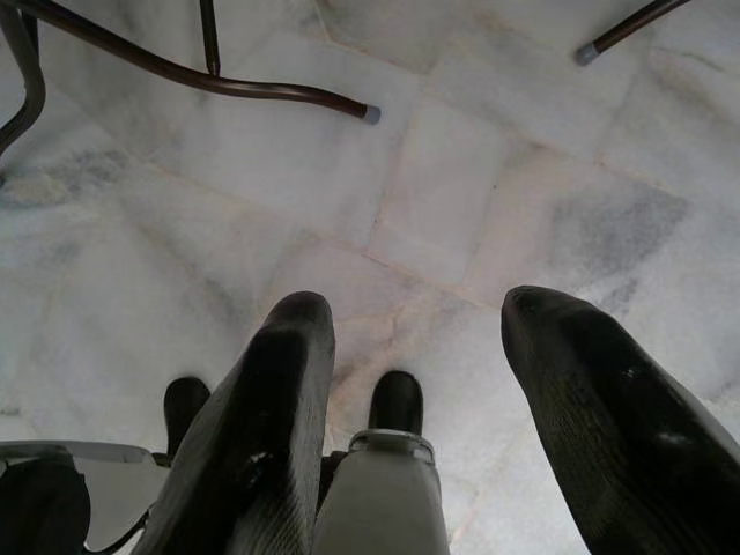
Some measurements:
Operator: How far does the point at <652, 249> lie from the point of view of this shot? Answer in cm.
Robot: 62.9 cm.
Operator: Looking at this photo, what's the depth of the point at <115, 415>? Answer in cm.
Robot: 65.0 cm.
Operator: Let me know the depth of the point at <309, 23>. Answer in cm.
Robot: 70.7 cm.
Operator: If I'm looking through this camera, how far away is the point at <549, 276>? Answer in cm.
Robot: 63.2 cm.
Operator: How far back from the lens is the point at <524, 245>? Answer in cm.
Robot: 63.9 cm.
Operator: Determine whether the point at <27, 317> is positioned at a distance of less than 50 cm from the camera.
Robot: Nope.
